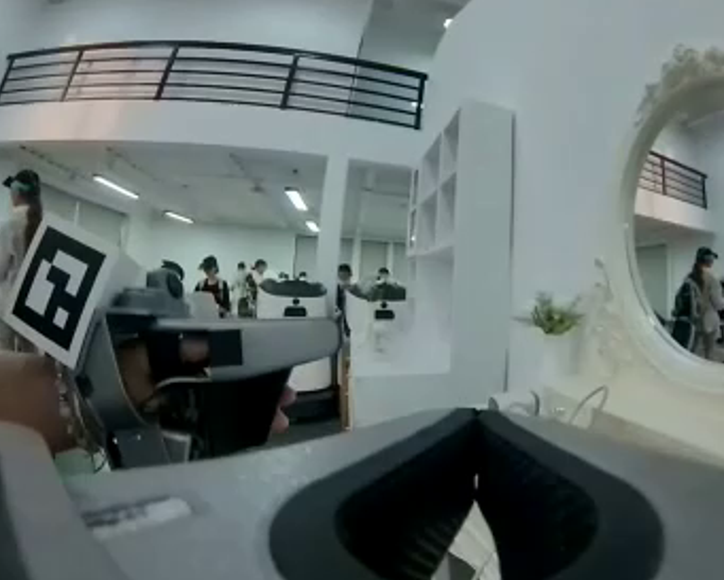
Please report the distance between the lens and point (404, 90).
333 cm.
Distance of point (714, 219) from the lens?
36 cm.
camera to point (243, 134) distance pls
319 cm.
